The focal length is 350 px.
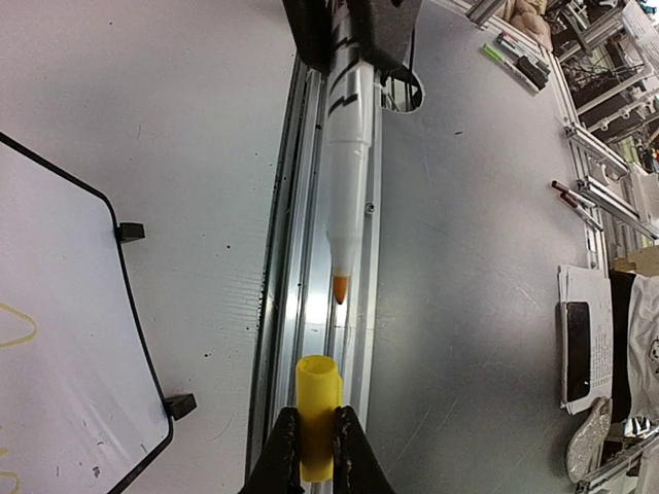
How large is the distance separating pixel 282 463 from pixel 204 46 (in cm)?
42.7

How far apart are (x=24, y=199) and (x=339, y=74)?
0.625 ft

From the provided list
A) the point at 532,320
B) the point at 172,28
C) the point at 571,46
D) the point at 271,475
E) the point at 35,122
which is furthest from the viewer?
the point at 571,46

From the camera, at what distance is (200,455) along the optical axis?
263 millimetres

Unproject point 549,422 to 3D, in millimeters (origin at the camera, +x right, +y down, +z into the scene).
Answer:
(322, 256, 376)

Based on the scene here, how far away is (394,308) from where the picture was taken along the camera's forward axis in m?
0.347

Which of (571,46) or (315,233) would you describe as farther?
(571,46)

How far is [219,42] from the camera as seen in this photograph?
0.368 metres

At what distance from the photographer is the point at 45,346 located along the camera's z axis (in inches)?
5.48

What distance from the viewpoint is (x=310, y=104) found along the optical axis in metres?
0.375

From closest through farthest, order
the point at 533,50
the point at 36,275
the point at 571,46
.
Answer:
the point at 36,275 < the point at 533,50 < the point at 571,46

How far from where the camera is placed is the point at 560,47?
1.207 meters

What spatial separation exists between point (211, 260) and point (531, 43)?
812mm

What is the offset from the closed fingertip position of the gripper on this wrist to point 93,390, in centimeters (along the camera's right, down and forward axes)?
(-13.6, 3.8, 7.2)

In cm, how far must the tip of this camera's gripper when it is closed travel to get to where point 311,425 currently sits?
0.9

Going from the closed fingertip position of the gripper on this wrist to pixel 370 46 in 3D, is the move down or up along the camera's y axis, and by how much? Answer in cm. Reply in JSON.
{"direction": "up", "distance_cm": 9.7}

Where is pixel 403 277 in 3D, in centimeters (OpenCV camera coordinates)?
(8.6, 3.8, 35.8)

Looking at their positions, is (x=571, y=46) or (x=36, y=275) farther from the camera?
(x=571, y=46)

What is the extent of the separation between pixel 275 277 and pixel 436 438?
246 millimetres

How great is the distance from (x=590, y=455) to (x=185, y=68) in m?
0.796

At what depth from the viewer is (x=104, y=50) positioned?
319 millimetres

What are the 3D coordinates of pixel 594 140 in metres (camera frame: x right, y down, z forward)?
(0.563, -0.206, 0.549)

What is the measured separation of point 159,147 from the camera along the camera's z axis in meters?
0.317

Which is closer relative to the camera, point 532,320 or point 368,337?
point 368,337

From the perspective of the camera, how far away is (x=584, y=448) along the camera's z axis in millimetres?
368

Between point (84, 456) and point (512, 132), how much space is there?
2.045ft

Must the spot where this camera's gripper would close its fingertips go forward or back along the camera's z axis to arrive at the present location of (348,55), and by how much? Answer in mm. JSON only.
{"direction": "back", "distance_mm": 21}
